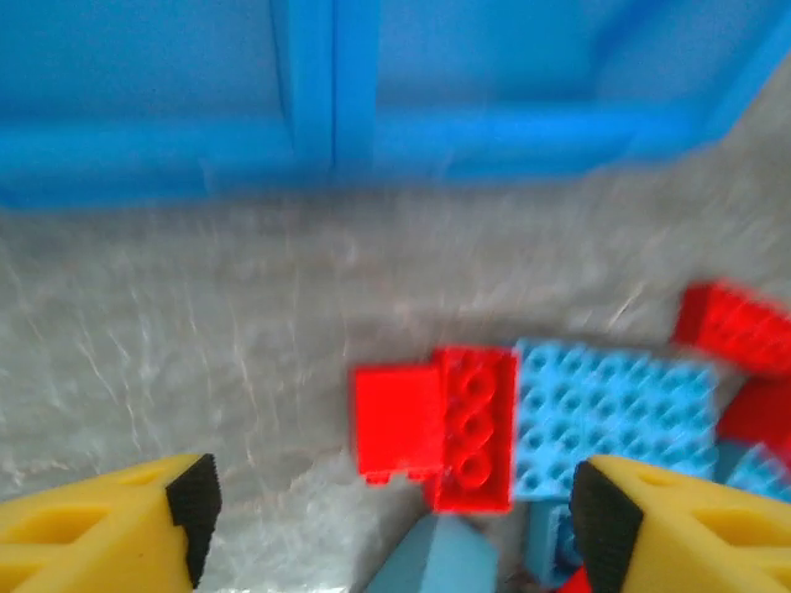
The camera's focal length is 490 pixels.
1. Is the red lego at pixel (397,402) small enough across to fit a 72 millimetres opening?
Yes.
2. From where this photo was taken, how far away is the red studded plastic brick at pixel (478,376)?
199 millimetres.
